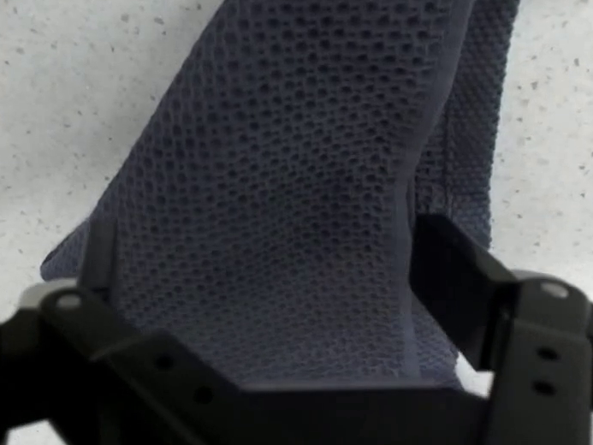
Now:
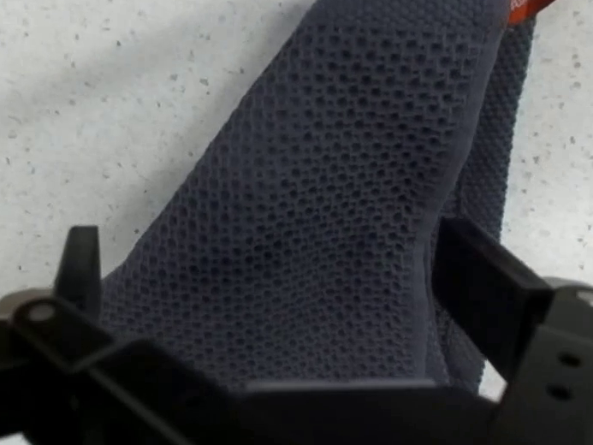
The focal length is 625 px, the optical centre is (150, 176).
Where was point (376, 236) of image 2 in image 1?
[352, 179]
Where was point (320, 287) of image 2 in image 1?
[290, 239]
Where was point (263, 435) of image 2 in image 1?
on the gripper
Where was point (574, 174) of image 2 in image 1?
[577, 98]
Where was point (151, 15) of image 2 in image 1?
out of view
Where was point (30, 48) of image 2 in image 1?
out of view
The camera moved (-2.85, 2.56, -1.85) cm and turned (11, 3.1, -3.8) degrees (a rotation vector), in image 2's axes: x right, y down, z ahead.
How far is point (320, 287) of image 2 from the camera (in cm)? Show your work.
In image 1: (290, 239)
Lens distortion: small
With the camera's turn undone = (290, 239) rotated by (-11, -3.1, 3.8) degrees = (251, 371)
Parallax in y = 371 - 287 = 84 px
Pixels from centre = 371 - 176 = 195 px
Depth = (focal length × move down - pixels from centre × move ahead) / parallax = (625 × 2.56 - 195 × (-1.85)) / 84 = (1600 - (-360.75)) / 84 = 1960.75 / 84 = 23.3 cm
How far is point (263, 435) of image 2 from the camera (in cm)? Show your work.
In image 1: it moves with the camera, so can't triangulate
Estimated depth ≈ 7.7 cm
